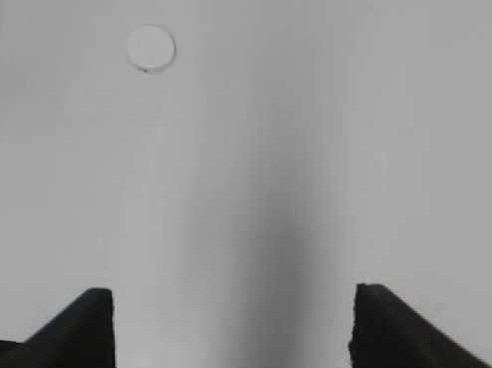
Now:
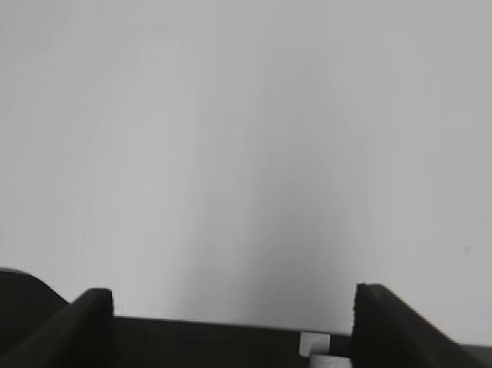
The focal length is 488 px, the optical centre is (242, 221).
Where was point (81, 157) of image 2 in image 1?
[73, 238]
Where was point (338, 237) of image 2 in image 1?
[300, 316]
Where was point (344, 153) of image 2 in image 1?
[309, 238]
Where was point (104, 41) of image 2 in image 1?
[94, 126]
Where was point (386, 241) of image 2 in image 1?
[341, 320]
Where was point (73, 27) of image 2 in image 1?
[65, 111]
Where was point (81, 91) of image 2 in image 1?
[73, 175]
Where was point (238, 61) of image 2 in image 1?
[217, 148]
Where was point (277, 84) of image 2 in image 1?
[252, 171]
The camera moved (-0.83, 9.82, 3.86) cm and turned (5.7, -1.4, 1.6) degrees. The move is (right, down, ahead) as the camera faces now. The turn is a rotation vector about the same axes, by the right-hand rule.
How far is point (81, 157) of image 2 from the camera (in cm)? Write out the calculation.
In image 1: (73, 238)
Lens distortion: small
With the camera's turn undone = (73, 238) rotated by (-5.7, 1.4, -1.6) degrees = (86, 291)
Disparity in y = 291 - 157 = 134 px
Pixels from centre = 291 - 221 = 70 px
Depth = (focal length × move down - pixels from centre × move ahead) / disparity = (488 × 9.82 - 70 × 3.86) / 134 = (4792.16 - 270.2) / 134 = 4521.96 / 134 = 33.7 cm
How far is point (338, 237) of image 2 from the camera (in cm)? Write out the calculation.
In image 1: (300, 316)
Lens distortion: small
With the camera's turn undone = (300, 316) rotated by (-5.7, 1.4, -1.6) degrees = (317, 366)
Disparity in y = 366 - 237 = 129 px
Pixels from centre = 366 - 221 = 145 px
Depth = (focal length × move down - pixels from centre × move ahead) / disparity = (488 × 9.82 - 145 × 3.86) / 129 = (4792.16 - 559.7) / 129 = 4232.46 / 129 = 32.8 cm
